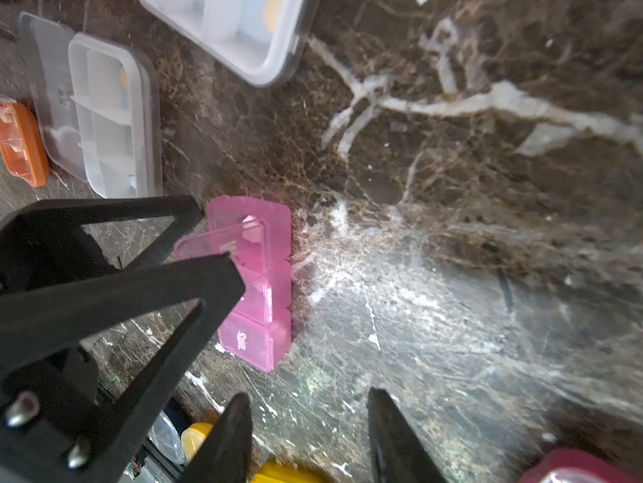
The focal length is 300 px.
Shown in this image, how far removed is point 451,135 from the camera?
0.10 metres

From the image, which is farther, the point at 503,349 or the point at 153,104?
the point at 153,104

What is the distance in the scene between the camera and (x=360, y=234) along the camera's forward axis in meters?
0.13

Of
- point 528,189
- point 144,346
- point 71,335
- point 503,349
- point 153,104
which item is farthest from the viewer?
point 144,346

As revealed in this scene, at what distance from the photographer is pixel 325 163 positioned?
130 mm

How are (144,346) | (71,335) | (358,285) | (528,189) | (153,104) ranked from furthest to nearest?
(144,346) > (153,104) > (358,285) > (528,189) > (71,335)

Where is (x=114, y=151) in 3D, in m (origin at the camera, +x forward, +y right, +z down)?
(0.182, -0.131, -0.053)

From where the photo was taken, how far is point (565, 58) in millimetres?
84

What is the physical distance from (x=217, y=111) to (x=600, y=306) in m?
0.17

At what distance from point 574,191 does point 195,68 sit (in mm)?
165

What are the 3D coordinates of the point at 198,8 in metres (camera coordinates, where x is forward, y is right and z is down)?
(0.128, -0.054, -0.096)

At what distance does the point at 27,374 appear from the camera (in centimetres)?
7.6

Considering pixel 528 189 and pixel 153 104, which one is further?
pixel 153 104

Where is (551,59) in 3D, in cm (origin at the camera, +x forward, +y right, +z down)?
(8.5, 6.4, -4.7)

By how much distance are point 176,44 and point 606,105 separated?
0.18 m

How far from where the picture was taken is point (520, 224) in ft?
0.33

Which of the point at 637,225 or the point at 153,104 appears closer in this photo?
the point at 637,225

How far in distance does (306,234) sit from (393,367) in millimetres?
73

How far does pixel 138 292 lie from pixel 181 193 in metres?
0.11

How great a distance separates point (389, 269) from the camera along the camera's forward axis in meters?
0.13

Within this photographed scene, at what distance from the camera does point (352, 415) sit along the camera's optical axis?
0.564 feet

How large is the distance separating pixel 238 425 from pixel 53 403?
5.2 cm

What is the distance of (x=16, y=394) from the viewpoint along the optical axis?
71 millimetres
